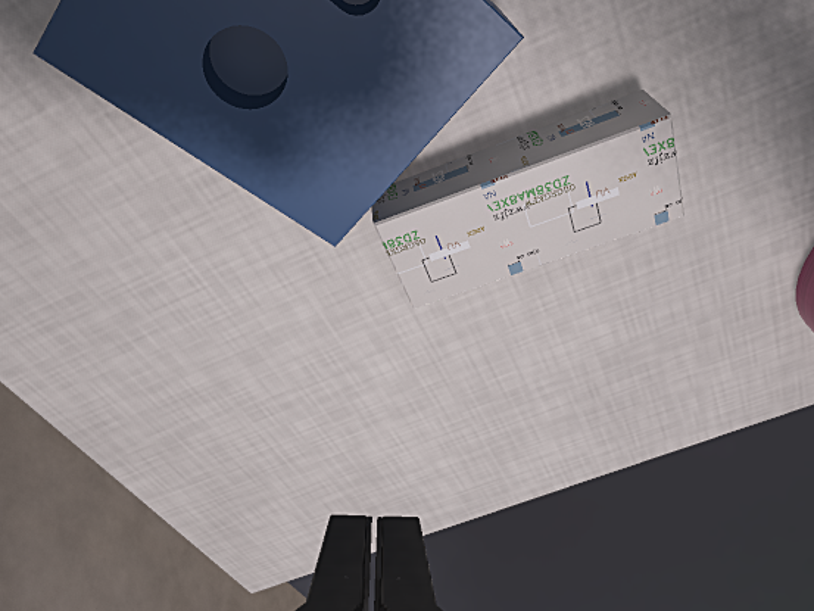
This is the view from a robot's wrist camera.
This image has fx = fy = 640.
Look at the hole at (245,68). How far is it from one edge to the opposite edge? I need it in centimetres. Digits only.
2.3
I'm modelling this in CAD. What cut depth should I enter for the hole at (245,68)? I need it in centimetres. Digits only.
1.2
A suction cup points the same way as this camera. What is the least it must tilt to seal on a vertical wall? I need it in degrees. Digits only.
52
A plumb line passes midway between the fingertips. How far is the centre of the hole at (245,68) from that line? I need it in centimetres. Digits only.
5.9
